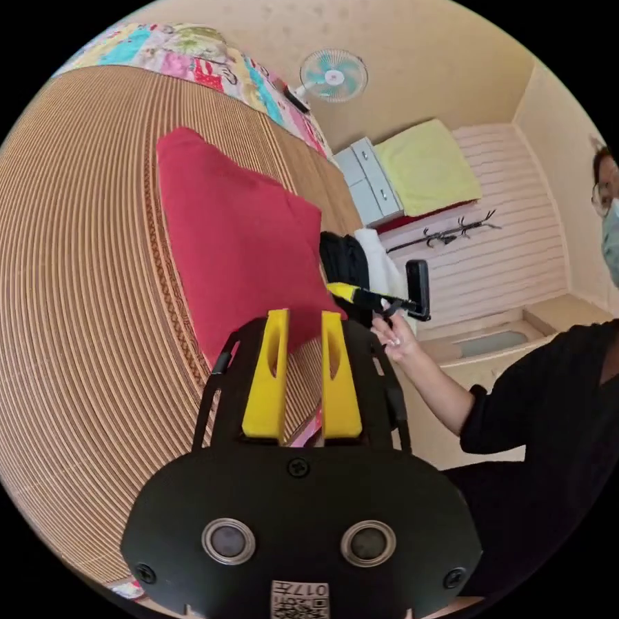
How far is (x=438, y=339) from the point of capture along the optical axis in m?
2.031

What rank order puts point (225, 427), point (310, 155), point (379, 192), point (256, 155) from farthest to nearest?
point (379, 192)
point (310, 155)
point (256, 155)
point (225, 427)

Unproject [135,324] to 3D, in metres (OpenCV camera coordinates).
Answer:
(-0.172, 0.013, 0.145)

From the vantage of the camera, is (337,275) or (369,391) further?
(337,275)

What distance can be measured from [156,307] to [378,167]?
2.075 m

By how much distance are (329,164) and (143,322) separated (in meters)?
0.993

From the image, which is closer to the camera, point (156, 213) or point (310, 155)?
point (156, 213)

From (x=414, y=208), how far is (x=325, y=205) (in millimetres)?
1520

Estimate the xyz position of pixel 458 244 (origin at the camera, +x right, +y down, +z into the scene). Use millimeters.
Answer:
(1626, -722, 1684)

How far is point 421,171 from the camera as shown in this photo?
56.81 inches

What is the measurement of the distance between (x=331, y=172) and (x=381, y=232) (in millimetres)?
1403

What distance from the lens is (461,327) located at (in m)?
1.880

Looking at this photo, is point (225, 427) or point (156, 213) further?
point (156, 213)

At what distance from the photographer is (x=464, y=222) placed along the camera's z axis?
5.018 feet

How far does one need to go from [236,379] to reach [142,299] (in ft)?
0.540

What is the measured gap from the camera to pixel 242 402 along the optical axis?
69 mm

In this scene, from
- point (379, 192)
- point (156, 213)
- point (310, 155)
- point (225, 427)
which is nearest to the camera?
point (225, 427)

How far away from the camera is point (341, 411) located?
6.7 centimetres

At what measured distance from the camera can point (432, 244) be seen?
1.758 m

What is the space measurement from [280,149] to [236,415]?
0.638 metres

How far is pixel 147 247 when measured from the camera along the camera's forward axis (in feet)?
0.536

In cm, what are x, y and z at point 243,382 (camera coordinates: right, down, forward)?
(-2.8, 3.1, 7.7)

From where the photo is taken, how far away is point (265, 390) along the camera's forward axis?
7.4cm
